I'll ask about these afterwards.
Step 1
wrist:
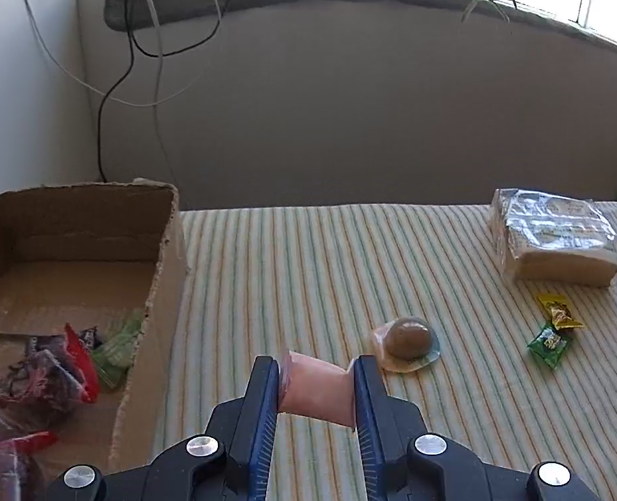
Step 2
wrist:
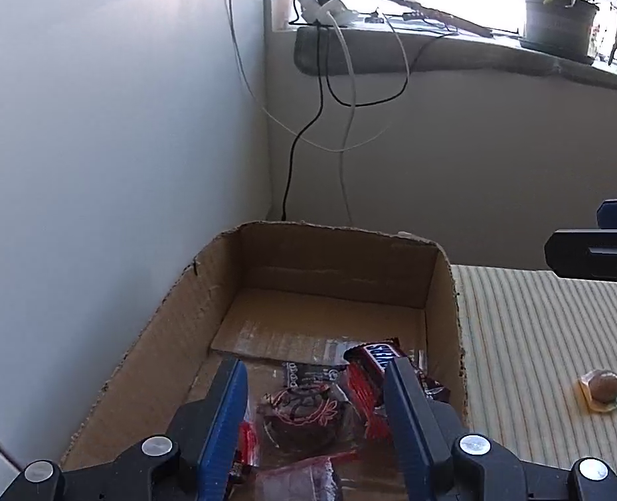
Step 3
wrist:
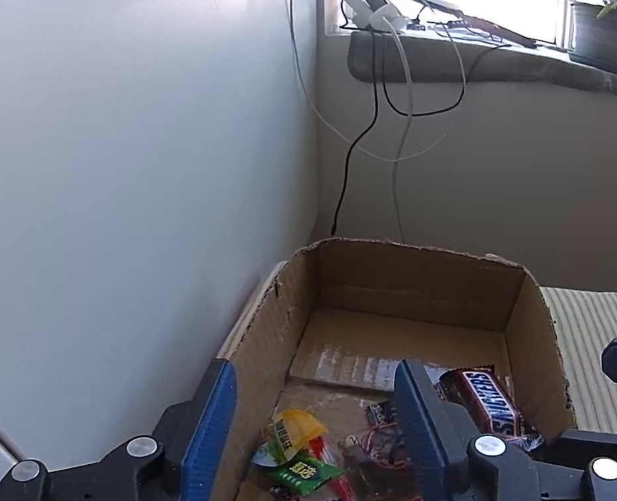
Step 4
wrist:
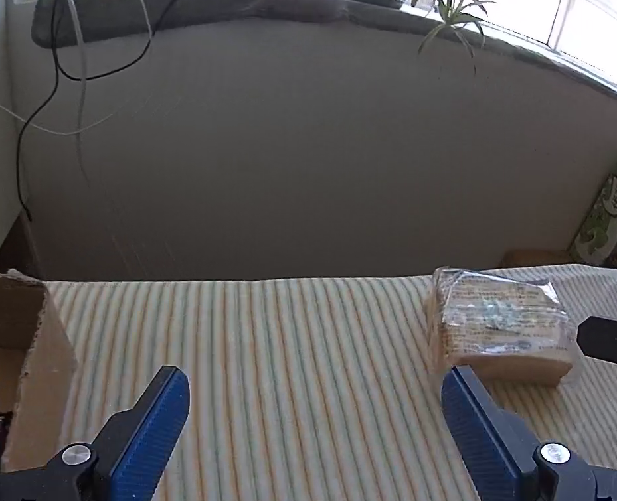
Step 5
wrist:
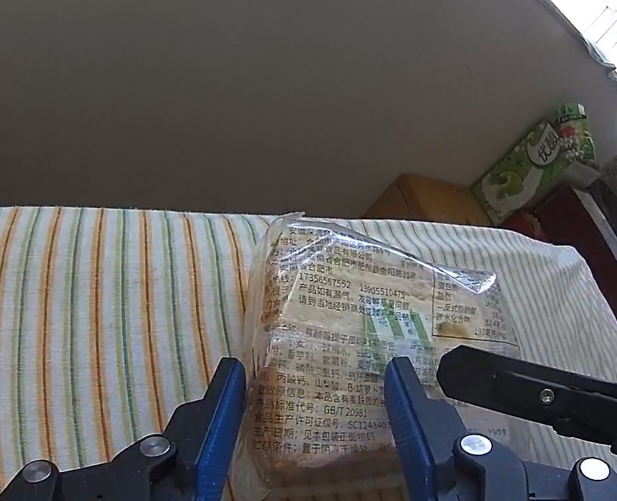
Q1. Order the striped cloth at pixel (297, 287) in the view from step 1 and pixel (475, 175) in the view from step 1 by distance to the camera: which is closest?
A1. The striped cloth at pixel (297, 287) in the view from step 1

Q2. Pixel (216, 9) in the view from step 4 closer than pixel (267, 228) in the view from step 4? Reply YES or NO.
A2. YES

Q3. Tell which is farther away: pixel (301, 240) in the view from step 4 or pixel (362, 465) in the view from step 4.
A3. Pixel (301, 240) in the view from step 4

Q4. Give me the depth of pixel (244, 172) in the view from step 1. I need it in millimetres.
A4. 656 mm

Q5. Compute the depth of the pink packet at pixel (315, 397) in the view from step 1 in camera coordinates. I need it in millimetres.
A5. 115 mm

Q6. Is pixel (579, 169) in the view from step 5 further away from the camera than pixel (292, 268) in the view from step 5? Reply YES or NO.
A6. YES

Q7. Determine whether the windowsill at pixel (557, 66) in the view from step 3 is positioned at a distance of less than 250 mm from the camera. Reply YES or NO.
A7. NO

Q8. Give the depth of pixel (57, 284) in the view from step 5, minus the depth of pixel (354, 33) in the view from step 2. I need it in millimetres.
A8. -425 mm

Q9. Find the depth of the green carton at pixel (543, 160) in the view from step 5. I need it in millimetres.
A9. 728 mm

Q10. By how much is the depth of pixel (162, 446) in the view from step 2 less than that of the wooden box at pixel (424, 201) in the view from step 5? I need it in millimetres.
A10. 681 mm

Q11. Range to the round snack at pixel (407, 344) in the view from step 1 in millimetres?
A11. 227 mm

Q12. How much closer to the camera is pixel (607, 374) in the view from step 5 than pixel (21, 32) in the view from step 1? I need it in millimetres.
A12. 73 mm

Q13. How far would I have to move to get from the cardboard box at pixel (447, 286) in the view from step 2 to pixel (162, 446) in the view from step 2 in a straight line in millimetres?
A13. 217 mm

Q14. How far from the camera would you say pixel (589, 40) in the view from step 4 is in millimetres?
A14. 1304 mm

